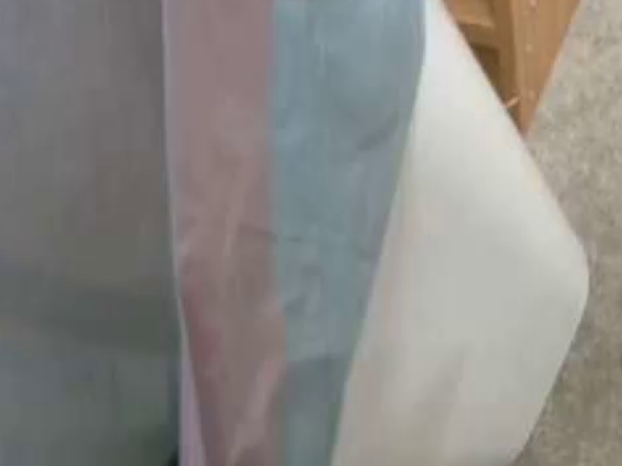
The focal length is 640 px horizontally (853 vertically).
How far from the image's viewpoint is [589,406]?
353 millimetres

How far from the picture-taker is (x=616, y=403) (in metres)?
0.348

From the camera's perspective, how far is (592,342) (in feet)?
1.219

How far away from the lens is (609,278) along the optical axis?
1.272 feet

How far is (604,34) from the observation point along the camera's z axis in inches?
19.29

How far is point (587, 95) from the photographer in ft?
1.530

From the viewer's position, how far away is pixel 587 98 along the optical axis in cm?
46.5

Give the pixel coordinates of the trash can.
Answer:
(467, 344)
